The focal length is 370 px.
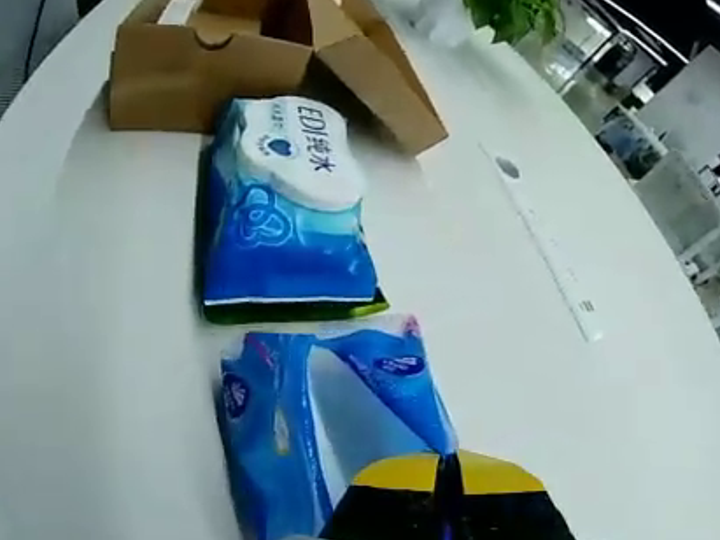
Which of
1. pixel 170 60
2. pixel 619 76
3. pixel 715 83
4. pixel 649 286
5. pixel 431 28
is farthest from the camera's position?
pixel 619 76

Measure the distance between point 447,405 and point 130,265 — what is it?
21.7 cm

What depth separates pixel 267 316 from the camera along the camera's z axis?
0.210 metres

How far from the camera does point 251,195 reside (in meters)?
0.175

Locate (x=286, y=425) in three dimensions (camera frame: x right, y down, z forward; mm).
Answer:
(-29, 56, 127)

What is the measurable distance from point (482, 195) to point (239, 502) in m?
0.363

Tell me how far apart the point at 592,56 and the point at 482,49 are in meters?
5.843

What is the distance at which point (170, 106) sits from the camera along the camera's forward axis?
23.9 centimetres

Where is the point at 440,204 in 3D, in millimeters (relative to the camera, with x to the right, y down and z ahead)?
(75, -63, 342)

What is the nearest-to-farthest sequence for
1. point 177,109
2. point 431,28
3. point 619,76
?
point 177,109 → point 431,28 → point 619,76

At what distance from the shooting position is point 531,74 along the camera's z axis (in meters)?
0.973

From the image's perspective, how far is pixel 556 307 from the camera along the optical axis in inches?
12.87

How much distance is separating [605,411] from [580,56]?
21.936 feet

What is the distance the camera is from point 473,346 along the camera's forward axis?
25.9 cm

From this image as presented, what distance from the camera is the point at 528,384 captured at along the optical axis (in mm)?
256

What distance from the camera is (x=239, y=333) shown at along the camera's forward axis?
0.199 m

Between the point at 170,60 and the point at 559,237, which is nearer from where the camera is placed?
the point at 170,60

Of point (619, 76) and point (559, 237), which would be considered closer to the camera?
point (559, 237)

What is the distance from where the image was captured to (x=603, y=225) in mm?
508

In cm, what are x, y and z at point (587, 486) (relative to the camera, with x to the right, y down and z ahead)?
(17.0, 17.6, 21.5)

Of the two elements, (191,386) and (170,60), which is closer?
(191,386)

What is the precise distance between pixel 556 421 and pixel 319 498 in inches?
8.73

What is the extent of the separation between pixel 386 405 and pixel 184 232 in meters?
0.171
